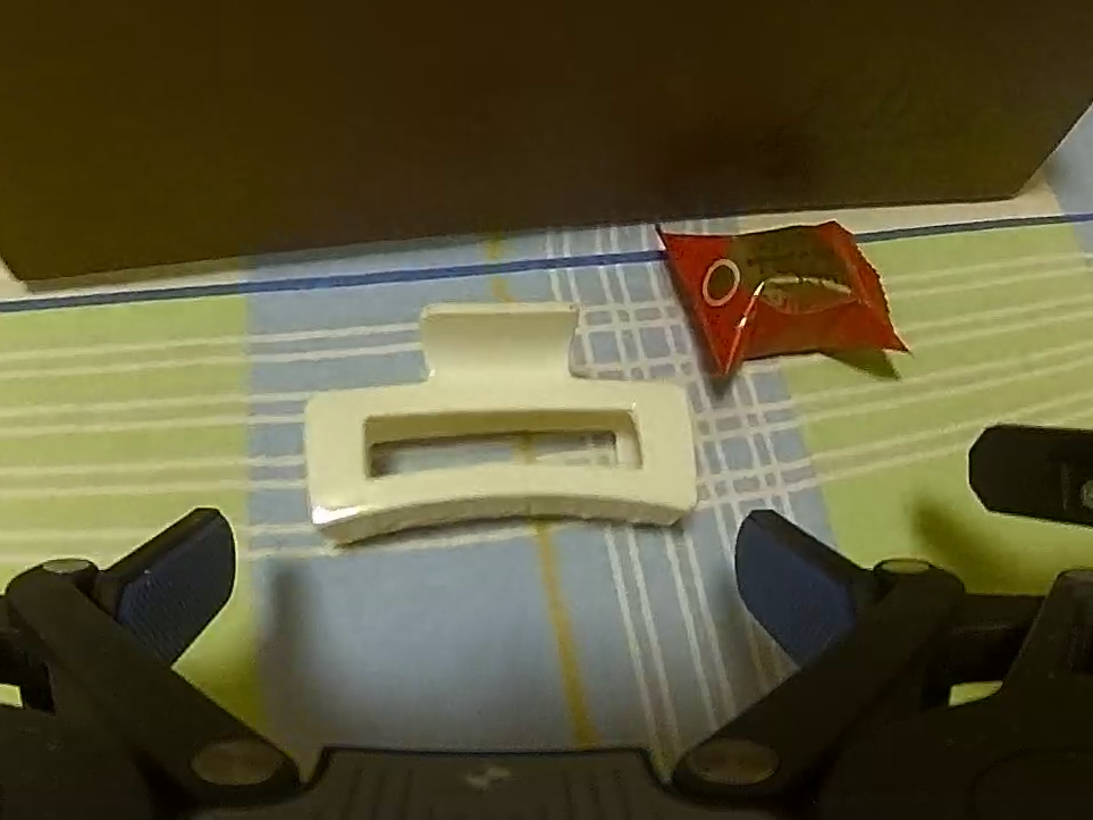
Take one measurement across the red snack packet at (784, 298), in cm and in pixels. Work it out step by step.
Physical span ≈ 3.5 cm
Opposite edges: (780, 229), (788, 356)
Span in the image = sqrt((788 - 780)^2 + (356 - 229)^2) = 127 px
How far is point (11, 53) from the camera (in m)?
0.147
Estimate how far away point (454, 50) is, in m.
0.172
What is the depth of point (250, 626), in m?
0.182
